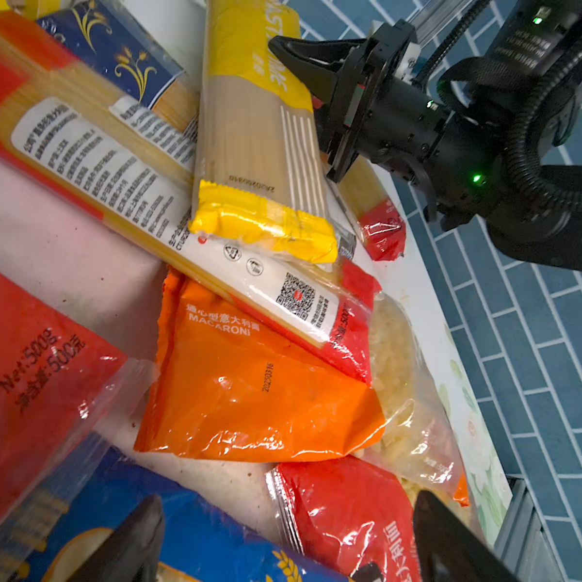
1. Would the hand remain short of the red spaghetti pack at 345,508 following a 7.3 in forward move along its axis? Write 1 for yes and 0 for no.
0
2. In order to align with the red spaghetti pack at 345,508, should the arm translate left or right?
Right, that's it.
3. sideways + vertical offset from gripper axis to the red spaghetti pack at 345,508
You'd move 1.6 in right and 4.5 in down.
